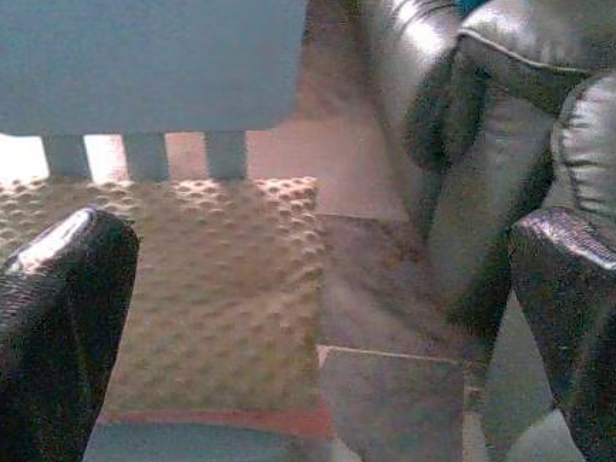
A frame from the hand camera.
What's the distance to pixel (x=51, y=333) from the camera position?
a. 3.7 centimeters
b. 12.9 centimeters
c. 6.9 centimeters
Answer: c
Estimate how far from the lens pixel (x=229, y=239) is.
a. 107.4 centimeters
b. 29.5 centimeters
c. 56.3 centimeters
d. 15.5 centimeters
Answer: c
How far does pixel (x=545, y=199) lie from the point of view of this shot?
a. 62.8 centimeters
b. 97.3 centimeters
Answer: a
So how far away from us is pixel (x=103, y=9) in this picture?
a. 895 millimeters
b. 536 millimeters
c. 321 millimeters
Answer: b
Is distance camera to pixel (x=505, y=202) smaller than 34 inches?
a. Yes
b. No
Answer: a
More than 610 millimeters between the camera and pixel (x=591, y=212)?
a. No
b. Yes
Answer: a
